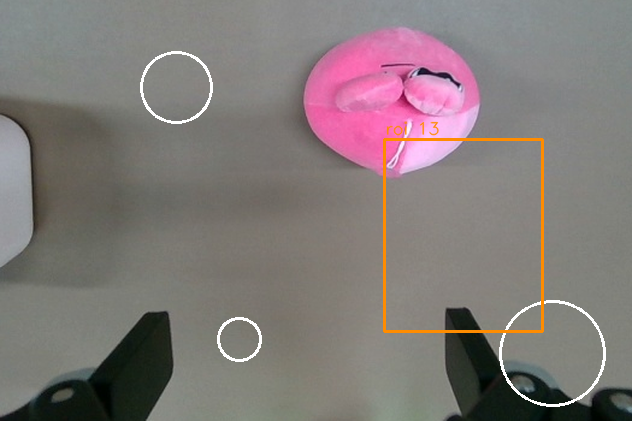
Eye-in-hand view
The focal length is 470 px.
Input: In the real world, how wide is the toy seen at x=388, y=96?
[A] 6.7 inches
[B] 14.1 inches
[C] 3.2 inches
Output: A
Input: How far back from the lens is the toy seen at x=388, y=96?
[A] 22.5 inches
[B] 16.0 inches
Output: B
